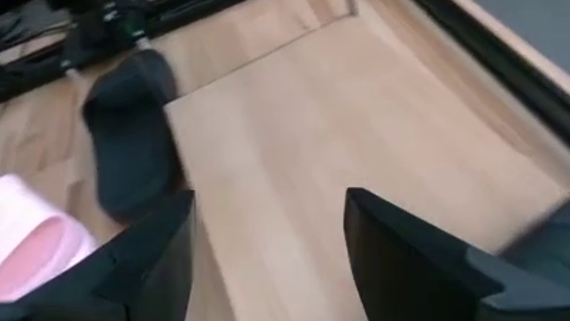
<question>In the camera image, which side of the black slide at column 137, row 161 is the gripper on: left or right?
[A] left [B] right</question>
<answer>[B]</answer>
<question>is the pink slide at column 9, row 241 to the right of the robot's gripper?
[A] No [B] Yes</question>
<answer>[A]</answer>
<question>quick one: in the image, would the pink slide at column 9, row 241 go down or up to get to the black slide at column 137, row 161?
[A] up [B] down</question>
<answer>[A]</answer>
